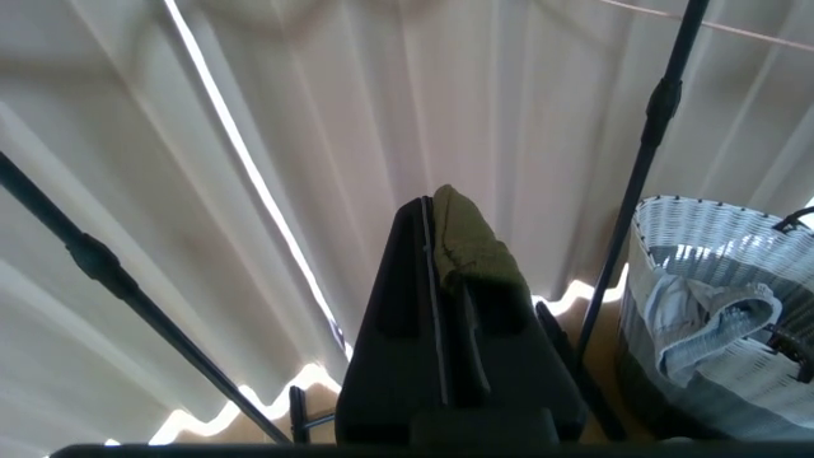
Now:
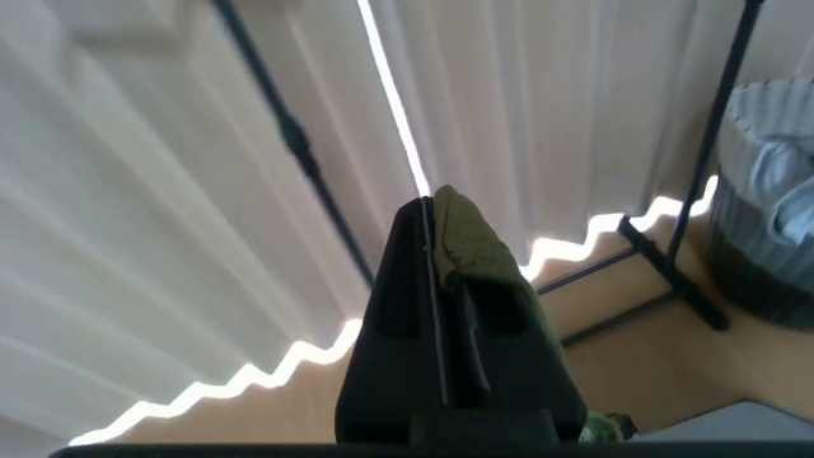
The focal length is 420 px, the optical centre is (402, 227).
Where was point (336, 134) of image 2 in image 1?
[207, 212]
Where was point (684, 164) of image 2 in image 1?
[601, 260]
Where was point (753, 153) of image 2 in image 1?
[651, 281]
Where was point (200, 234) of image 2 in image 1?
[40, 305]
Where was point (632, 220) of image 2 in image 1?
[548, 305]
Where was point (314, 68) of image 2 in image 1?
[173, 147]
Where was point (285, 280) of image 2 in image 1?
[152, 354]
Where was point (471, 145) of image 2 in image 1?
[367, 232]
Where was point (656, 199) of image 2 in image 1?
[573, 282]
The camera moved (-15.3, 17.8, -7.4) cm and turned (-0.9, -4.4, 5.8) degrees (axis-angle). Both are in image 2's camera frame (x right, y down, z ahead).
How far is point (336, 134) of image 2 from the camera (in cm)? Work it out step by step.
In image 1: (207, 212)
Lens distortion: small
With the camera's turn undone = (207, 212) rotated by (0.9, 4.4, -5.8) degrees = (244, 224)
Parallax in x = 244 - 336 = -92 px
Pixels from centre = 244 - 402 = -158 px
Depth = (focal length * move right - pixels from centre * move ahead) / parallax = (420 * (-15.3) - (-158) * (-7.4)) / (-92) = (-6426 - 1169.2) / (-92) = -7595.2 / (-92) = 82.6 cm
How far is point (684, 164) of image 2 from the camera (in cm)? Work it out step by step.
In image 1: (601, 260)
Lens distortion: small
With the camera's turn undone = (601, 260) rotated by (0.9, 4.4, -5.8) degrees = (644, 232)
Parallax in y = 232 - 164 = 68 px
Pixels from centre = 232 - 227 = 5 px
Depth = (focal length * move down - pixels from centre * move ahead) / parallax = (420 * 17.8 - 5 * (-7.4)) / 68 = (7476 - (-37)) / 68 = 7513 / 68 = 110.5 cm
